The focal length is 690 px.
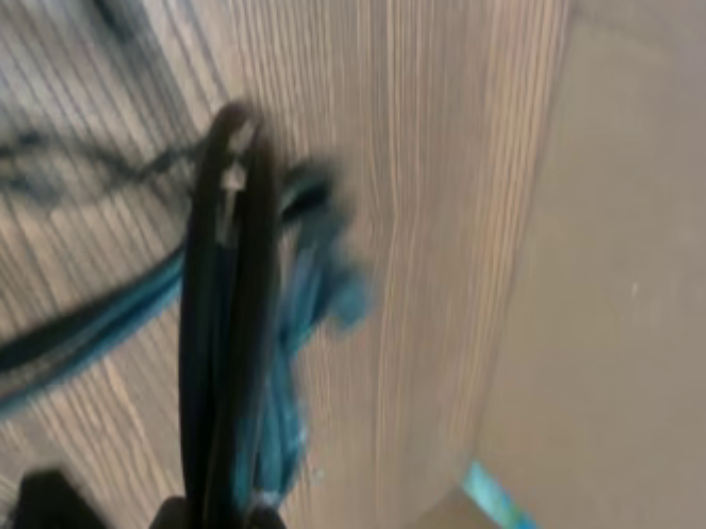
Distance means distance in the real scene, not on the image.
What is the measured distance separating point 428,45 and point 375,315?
0.747 ft

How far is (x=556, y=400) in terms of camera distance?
76.6 centimetres

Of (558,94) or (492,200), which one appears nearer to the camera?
(558,94)

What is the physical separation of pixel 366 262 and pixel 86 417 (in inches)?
8.95

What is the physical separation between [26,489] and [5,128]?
14.9cm

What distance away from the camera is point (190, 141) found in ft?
1.13

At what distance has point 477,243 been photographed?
2.017 feet

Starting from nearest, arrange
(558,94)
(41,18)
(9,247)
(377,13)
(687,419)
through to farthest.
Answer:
(41,18), (9,247), (377,13), (558,94), (687,419)

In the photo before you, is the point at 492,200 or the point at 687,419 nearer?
the point at 492,200

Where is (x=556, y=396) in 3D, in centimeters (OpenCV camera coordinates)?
(20.6, 13.8, 76.1)

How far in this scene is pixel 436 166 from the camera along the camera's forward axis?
506 millimetres

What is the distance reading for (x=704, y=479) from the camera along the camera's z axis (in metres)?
0.65

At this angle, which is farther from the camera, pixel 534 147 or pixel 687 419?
pixel 687 419

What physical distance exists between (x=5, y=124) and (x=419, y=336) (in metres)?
0.45

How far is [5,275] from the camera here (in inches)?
12.28

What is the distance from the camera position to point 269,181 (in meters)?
0.11

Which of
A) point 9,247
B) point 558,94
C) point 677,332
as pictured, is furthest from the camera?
point 677,332

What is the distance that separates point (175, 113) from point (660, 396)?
499mm

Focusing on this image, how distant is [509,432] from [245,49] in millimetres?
672

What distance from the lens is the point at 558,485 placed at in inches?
33.61

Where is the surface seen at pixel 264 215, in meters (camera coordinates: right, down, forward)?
(-0.014, -0.007, 0.104)

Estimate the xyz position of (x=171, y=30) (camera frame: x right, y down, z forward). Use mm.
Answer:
(-81, -104, 300)

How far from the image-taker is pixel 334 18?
0.36 meters
